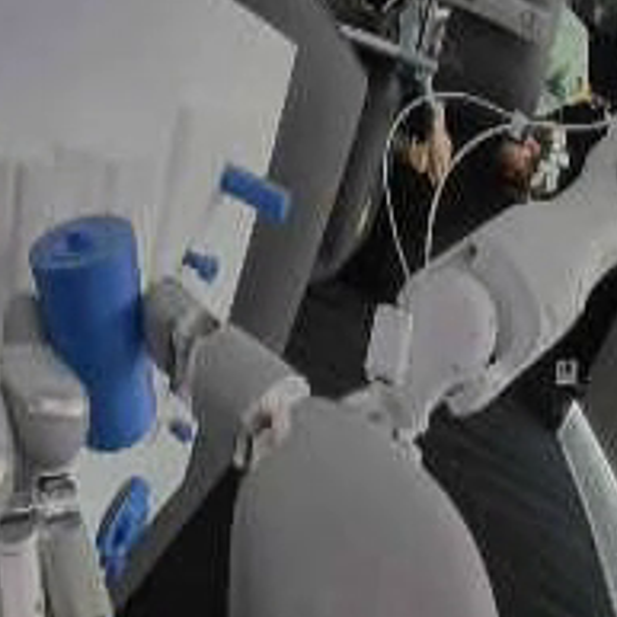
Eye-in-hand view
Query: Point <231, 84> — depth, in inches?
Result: 9.2 inches, roughly.
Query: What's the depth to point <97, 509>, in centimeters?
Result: 25.2 centimeters or so.
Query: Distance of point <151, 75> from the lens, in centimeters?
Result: Its depth is about 16.5 centimeters.
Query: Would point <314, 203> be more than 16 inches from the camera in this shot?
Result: yes
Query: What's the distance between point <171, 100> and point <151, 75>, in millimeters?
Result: It's about 19 millimeters.
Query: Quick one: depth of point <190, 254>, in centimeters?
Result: 23.7 centimeters from the camera.
